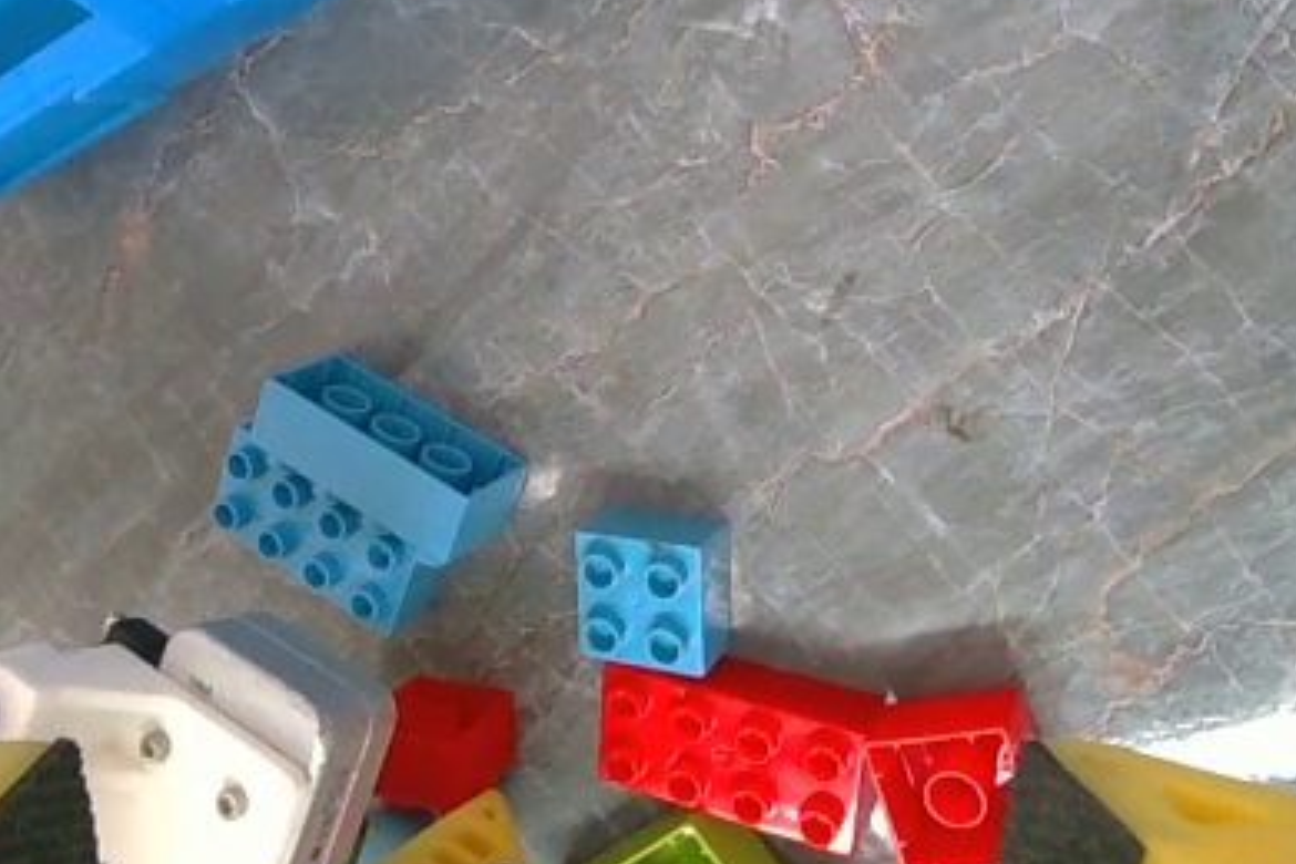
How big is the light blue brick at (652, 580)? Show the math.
Actual size ≈ 3.5 cm
Edge pixels: (652, 516), (652, 669)
Apparent size = 669 − 516 = 153 px
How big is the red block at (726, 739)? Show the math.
Actual size ≈ 6.2 cm
Edge pixels: (601, 707), (862, 775)
Apparent size = √((862 − 601)² + (775 − 707)²) = 270 px
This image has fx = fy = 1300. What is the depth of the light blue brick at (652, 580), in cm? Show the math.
Distance from the camera = focal length × actual size ÷ apparent size = 1300 × 3.5 ÷ 153 = 29.7 cm
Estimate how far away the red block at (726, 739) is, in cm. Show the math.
Distance from the camera = focal length × actual size ÷ apparent size = 1300 × 6.2 ÷ 270 = 29.9 cm
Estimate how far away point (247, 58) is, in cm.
35.4
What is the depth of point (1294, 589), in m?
0.258
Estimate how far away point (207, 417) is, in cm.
38.3
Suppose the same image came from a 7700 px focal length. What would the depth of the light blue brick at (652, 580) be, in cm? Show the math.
Distance from the camera = focal length × actual size ÷ apparent size = 7700 × 3.5 ÷ 153 = 176.1 cm
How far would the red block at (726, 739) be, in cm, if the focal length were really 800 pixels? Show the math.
Distance from the camera = focal length × actual size ÷ apparent size = 800 × 6.2 ÷ 270 = 18.4 cm
